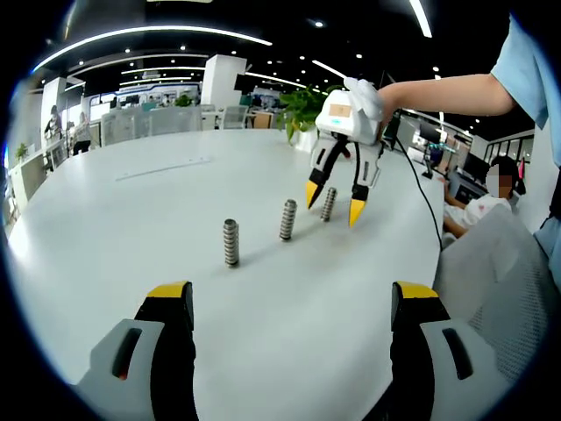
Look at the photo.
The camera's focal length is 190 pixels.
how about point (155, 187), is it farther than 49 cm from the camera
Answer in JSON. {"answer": false}
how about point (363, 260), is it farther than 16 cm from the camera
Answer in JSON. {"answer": true}
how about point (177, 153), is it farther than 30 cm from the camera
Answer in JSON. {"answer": true}
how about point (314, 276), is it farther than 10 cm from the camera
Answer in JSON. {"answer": true}
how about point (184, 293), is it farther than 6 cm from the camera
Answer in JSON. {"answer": true}
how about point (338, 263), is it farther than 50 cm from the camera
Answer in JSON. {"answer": false}
